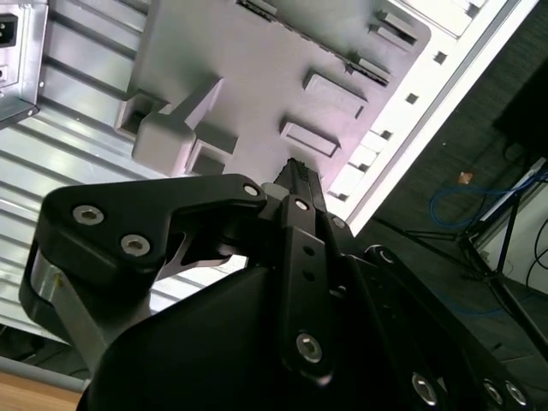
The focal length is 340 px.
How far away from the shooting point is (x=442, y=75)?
0.986 feet

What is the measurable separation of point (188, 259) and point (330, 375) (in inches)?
2.36

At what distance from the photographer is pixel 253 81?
0.302 metres

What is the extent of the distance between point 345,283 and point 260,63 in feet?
0.802

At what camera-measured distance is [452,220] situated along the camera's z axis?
53.15 inches

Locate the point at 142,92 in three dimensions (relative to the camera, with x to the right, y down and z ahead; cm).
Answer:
(-11.9, -10.0, 30.8)

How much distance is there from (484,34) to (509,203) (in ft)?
3.279

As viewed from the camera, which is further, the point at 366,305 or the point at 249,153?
the point at 249,153

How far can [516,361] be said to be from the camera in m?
1.795

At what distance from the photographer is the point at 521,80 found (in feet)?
3.487

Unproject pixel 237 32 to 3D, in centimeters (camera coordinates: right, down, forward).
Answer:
(-3.0, -14.3, 28.2)

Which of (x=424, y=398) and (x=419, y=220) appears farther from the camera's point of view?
(x=419, y=220)

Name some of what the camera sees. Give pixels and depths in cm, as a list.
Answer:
- grey moulded plastic holder tray [258, 69]: 29.7 cm

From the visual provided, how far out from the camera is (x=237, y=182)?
11.9 cm

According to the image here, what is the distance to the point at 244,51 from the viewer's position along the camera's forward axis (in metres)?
0.290

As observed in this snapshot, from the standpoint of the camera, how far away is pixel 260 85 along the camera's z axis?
0.996ft

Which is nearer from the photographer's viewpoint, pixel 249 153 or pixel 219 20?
pixel 219 20

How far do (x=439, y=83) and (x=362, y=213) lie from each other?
0.150 m
